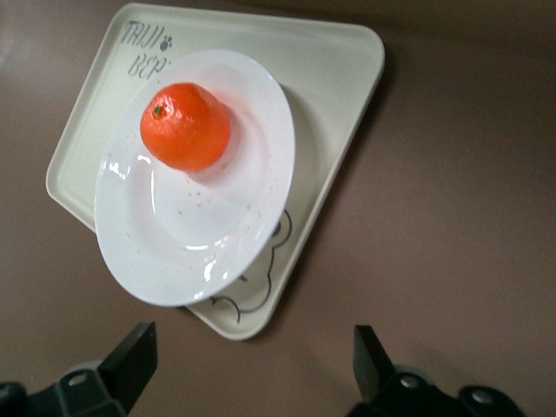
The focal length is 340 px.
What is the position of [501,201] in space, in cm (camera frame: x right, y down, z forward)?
(13.2, -0.5, 19.9)

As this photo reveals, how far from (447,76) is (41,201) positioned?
490 mm

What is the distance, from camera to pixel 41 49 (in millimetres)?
531

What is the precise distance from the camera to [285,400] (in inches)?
9.33

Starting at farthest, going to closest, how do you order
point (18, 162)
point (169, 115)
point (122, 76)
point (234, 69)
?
point (18, 162)
point (122, 76)
point (234, 69)
point (169, 115)

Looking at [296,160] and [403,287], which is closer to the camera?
[403,287]

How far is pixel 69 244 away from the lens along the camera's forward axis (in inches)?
15.57

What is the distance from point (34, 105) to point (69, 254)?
27.0cm

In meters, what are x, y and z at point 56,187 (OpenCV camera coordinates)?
(-0.284, -0.029, 0.424)

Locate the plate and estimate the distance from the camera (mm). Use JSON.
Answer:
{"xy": [208, 234], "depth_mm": 290}

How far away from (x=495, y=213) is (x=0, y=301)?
56.7 cm

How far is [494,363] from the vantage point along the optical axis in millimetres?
186

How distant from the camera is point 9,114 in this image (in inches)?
21.19

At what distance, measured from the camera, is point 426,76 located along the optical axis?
0.235m

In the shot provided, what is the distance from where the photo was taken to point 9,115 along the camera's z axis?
53.9 cm

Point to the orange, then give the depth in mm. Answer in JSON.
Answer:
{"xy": [185, 126], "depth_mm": 257}

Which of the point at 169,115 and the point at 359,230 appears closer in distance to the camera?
the point at 359,230

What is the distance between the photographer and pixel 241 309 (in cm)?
26.2

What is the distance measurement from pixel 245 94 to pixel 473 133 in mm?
173
